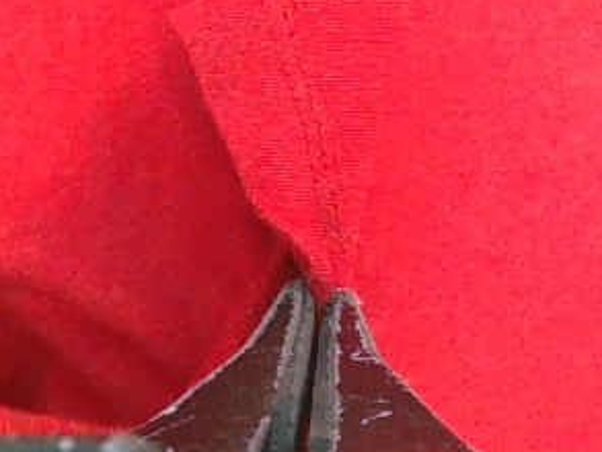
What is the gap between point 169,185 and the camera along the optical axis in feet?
0.645

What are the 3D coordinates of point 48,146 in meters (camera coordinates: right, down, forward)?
(-0.058, -0.018, 0.190)

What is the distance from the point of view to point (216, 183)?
0.652ft

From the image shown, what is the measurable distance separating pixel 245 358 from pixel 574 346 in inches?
5.70

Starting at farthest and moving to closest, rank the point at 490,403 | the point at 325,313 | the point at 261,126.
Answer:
the point at 490,403
the point at 261,126
the point at 325,313

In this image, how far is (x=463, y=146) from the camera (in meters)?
0.210

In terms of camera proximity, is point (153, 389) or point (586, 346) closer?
point (153, 389)

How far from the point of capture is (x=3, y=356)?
0.638ft

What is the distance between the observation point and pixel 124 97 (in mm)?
193

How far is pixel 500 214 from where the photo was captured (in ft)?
0.703

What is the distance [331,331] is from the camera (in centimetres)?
12.0

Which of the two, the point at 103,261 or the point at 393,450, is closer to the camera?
the point at 393,450

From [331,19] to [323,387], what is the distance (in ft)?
0.384

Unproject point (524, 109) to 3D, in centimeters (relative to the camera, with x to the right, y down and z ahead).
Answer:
(6.1, -3.1, 21.3)

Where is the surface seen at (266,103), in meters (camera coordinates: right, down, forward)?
(-0.008, -0.028, 0.184)

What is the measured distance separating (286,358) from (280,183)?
0.076m

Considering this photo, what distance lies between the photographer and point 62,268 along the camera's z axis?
0.192 m

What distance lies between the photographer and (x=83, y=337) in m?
0.196

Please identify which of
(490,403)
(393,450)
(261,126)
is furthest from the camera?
(490,403)

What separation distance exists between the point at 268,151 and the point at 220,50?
27mm

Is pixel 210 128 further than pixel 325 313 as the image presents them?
Yes

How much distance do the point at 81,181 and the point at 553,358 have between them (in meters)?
0.135

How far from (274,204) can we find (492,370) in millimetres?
84
